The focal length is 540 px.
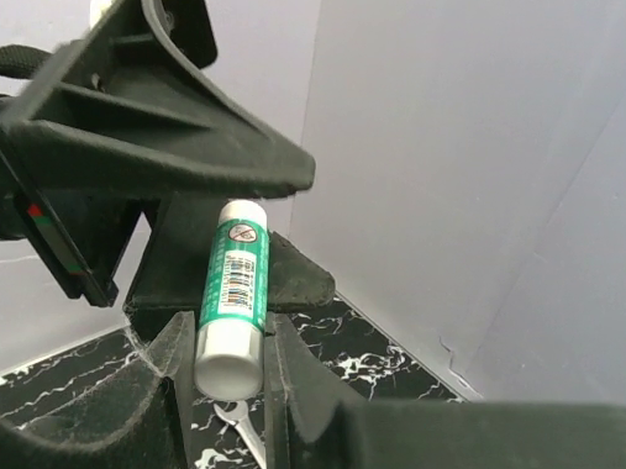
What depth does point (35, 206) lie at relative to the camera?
160 mm

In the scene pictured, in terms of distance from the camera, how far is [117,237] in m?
0.20

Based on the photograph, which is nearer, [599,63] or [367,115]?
[599,63]

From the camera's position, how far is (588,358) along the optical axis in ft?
2.13

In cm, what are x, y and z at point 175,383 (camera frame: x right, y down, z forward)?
(-2.3, 2.5, 8.8)

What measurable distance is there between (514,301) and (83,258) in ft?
2.07

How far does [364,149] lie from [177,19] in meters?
0.58

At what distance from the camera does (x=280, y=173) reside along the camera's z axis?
5.78 inches

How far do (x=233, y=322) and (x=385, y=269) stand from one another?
74.2 centimetres

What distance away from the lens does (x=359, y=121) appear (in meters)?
0.81

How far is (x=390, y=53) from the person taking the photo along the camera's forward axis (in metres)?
0.74

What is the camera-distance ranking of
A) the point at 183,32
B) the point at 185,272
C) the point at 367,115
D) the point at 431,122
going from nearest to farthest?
the point at 185,272 < the point at 183,32 < the point at 431,122 < the point at 367,115

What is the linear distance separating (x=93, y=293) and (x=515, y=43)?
22.89 inches

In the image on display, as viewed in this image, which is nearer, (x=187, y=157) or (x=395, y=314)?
(x=187, y=157)

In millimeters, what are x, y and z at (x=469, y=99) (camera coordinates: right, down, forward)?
(190, -165, 685)

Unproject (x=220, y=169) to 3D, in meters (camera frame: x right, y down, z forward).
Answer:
(-0.026, -0.018, 0.147)

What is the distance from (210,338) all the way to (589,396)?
665mm

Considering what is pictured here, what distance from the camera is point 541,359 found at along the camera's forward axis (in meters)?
0.69

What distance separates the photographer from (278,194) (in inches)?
5.80

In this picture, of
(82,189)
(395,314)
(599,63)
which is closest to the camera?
(82,189)

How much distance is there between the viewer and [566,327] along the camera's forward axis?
661 mm

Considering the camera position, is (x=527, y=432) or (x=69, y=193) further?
(x=69, y=193)

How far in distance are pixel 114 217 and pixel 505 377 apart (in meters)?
0.66
